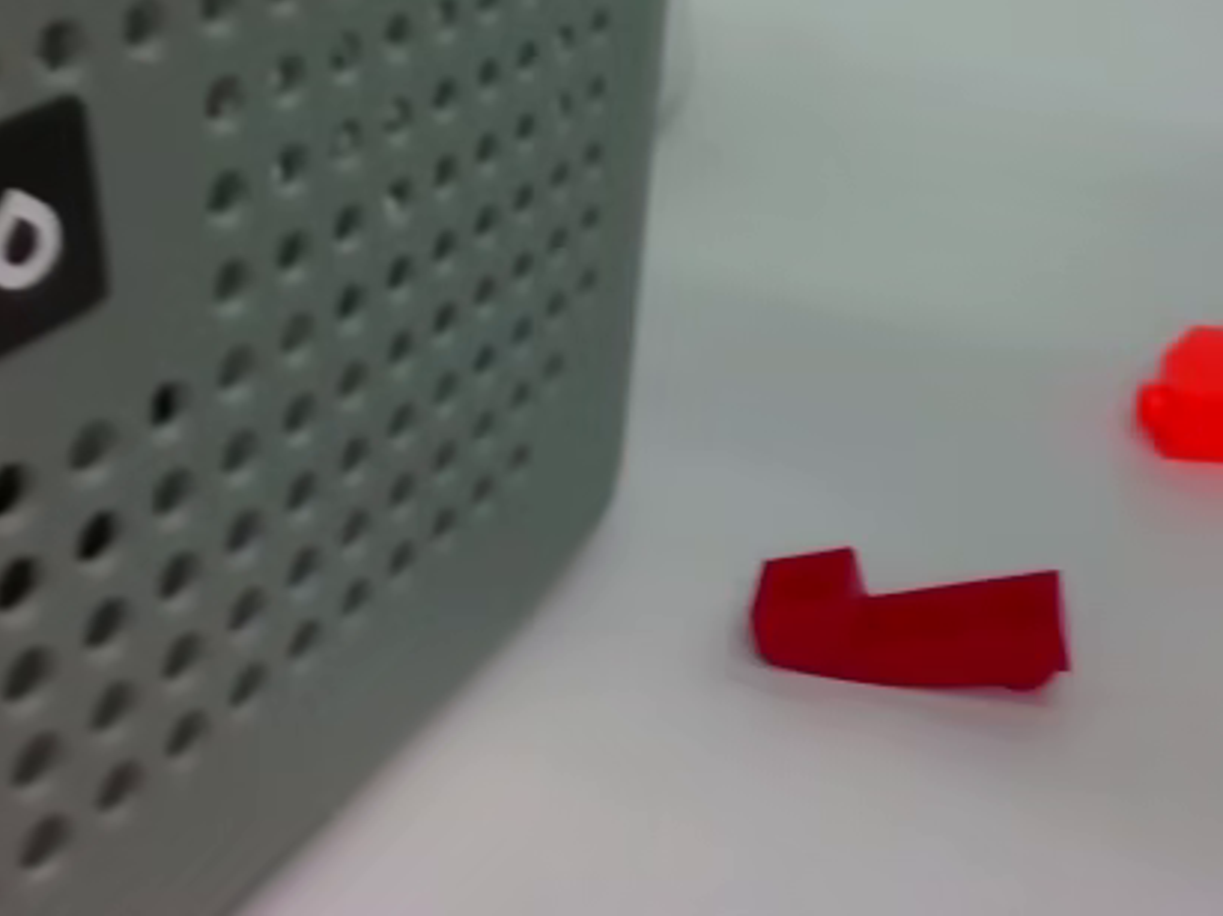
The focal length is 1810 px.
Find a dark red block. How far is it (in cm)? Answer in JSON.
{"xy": [911, 625], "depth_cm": 28.3}
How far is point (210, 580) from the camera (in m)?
0.201
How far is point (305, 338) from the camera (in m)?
0.208
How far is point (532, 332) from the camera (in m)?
0.260
